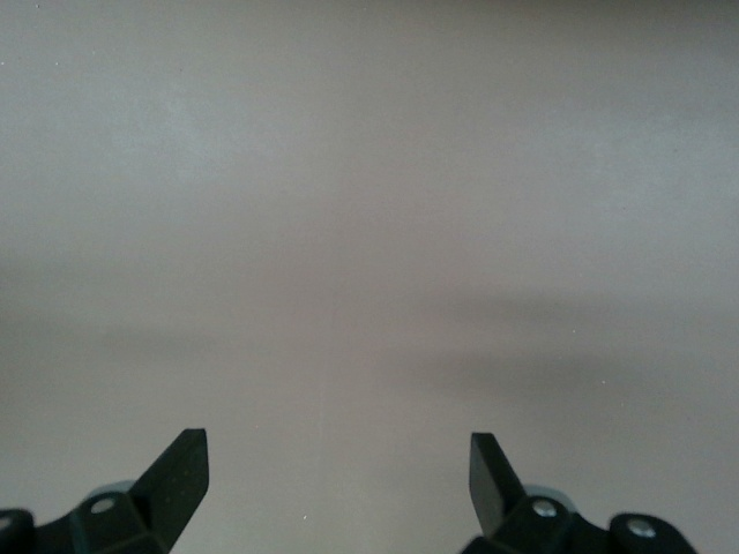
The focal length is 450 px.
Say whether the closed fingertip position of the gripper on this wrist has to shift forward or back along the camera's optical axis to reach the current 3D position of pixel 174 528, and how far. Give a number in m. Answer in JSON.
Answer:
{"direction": "back", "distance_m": 0.038}

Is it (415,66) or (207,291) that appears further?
(207,291)

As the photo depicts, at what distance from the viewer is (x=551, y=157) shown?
0.515 metres

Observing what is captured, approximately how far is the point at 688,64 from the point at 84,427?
2.782ft

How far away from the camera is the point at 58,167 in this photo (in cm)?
51.5

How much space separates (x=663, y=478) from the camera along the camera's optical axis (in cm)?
58.1

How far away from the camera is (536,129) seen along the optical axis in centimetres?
51.0

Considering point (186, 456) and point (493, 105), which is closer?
point (186, 456)

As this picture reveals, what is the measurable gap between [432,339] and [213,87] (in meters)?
0.389

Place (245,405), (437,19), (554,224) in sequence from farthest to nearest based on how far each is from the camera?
(245,405)
(554,224)
(437,19)

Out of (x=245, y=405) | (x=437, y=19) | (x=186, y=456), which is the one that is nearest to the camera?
(x=186, y=456)

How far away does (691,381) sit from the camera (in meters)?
0.560

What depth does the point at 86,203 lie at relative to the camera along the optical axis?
522 millimetres

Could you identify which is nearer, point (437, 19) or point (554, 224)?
point (437, 19)

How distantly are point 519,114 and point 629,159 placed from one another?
0.141m

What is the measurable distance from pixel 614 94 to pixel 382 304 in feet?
1.177

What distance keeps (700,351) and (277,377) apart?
0.529 metres

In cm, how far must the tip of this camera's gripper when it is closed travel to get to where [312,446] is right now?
44.3

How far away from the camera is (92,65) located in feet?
1.630

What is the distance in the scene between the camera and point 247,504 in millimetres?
587

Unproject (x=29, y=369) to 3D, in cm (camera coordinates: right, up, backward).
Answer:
(-43.0, -11.4, -55.5)

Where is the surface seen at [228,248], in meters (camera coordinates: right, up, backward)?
(-0.172, 0.036, -0.530)

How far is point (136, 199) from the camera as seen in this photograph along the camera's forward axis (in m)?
0.521

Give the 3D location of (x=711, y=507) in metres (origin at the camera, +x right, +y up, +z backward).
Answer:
(0.449, -0.303, -0.587)

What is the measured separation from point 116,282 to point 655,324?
66.2cm

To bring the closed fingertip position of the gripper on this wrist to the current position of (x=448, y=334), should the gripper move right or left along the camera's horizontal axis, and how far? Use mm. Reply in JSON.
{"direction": "right", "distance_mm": 104}

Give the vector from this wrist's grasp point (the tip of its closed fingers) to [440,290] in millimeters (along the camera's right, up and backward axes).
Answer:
(93, 46, -376)
